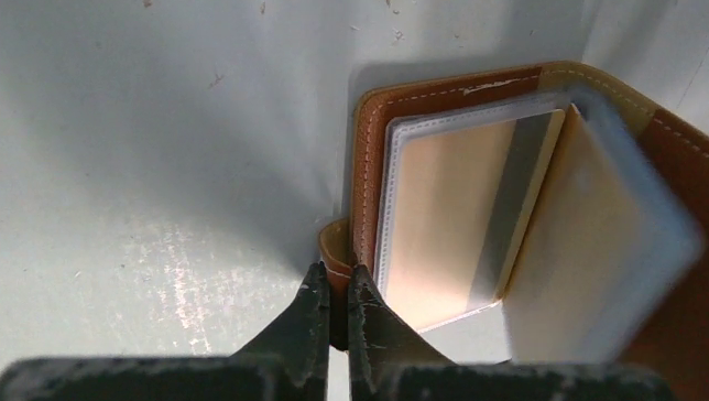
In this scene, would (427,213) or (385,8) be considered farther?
(427,213)

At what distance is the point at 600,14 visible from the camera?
13.8 centimetres

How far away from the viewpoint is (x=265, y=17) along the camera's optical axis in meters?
0.10

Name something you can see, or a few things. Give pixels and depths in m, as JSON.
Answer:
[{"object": "gold credit card", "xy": [439, 215], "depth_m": 0.144}]

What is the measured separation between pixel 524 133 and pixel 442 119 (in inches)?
1.16

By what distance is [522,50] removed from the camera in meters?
0.13

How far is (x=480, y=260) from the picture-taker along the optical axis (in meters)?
0.17

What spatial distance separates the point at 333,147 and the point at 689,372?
104mm

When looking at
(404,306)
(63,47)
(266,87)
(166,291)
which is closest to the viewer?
(63,47)

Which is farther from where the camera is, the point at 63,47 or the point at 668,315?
the point at 668,315

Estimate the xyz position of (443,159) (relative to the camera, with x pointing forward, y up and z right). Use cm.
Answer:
(13.3, 1.1, 2.5)

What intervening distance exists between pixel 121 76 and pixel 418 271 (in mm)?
104

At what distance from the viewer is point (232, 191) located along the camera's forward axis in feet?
0.39

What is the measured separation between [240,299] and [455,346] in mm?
117

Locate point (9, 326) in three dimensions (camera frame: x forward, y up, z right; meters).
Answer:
(0.115, -0.031, -0.086)

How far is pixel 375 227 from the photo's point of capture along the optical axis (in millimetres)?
140

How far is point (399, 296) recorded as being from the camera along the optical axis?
0.524 ft

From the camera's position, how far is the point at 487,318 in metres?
0.22
